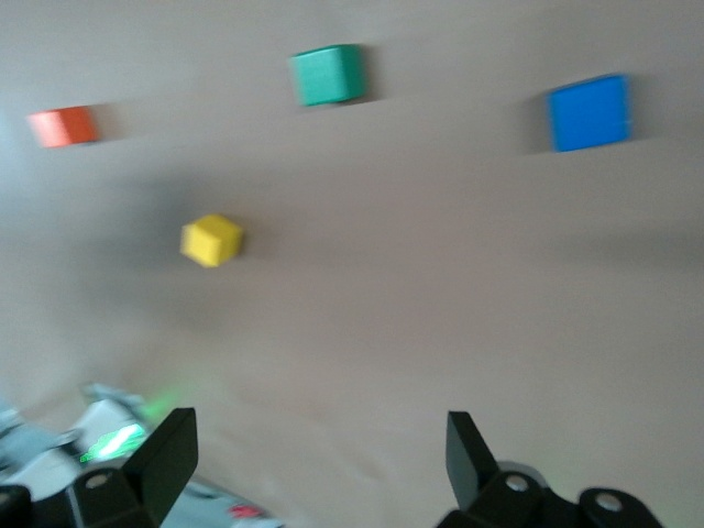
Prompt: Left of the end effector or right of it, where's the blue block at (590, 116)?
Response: right

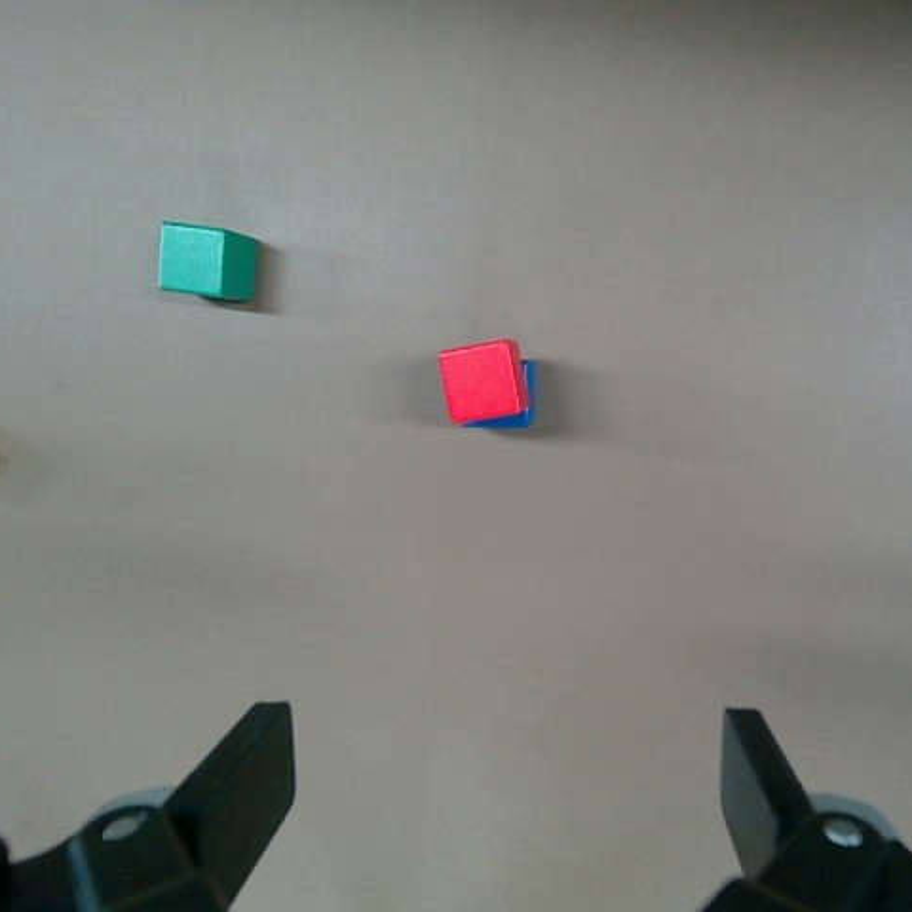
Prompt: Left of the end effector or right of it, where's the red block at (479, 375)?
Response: left

